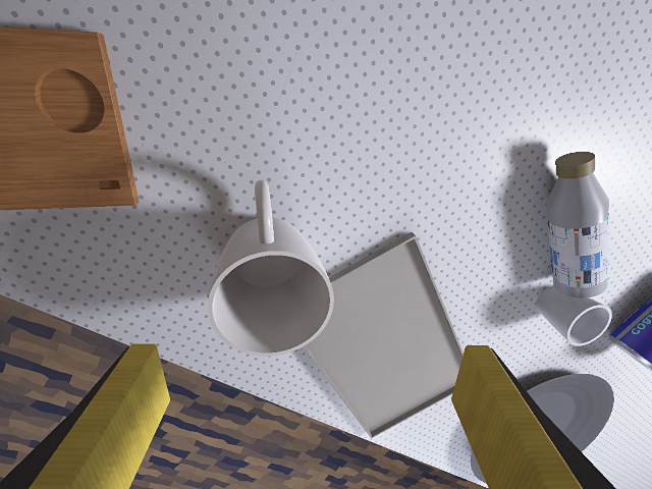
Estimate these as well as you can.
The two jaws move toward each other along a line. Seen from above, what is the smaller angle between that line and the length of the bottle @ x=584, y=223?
66°

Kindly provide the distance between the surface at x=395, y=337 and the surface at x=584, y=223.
22.1 centimeters

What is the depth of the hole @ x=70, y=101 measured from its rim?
0.6 centimeters

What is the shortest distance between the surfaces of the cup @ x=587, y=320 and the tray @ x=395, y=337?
10.7 centimeters

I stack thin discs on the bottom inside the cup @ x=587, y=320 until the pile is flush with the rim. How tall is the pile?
5.0 centimeters

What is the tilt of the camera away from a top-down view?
27°

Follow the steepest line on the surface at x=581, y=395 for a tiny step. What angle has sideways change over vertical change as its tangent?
72°

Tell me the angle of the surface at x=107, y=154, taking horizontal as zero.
0°

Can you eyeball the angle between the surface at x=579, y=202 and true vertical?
48°

